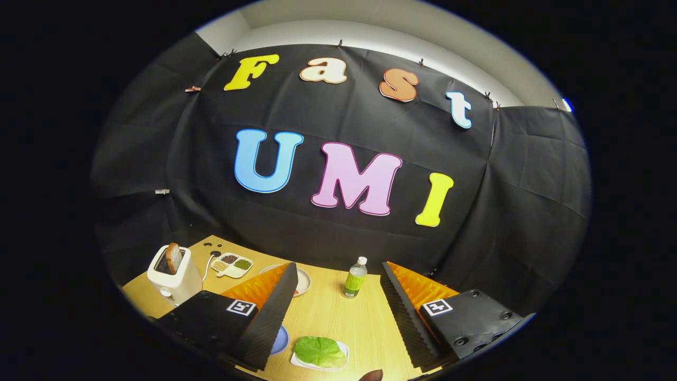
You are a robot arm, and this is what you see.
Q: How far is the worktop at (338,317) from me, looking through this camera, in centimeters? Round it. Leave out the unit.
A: 44
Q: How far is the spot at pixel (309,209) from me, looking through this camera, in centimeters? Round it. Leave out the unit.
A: 75
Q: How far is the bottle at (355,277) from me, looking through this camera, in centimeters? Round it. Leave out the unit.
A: 52
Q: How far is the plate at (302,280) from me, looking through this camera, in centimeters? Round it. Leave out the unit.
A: 60
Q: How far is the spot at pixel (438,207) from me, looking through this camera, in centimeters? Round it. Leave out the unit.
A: 77
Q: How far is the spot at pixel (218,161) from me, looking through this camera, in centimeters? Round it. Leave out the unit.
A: 70
